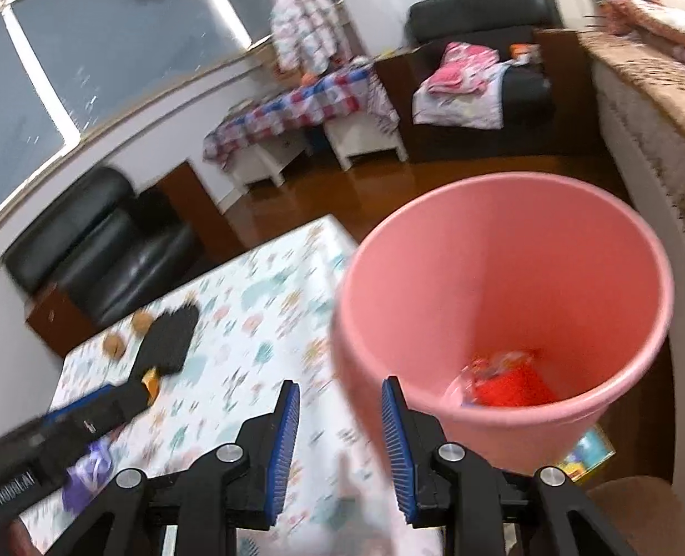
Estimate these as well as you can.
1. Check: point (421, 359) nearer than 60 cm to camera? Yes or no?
Yes.
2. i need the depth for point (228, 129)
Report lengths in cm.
About 195.9 cm.
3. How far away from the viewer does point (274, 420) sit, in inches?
It's 3.6 in away.
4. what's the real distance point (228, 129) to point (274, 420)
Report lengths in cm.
223.0 cm or so.
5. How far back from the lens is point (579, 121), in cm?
101.9 cm.
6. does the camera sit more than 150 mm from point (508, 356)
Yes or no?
Yes.
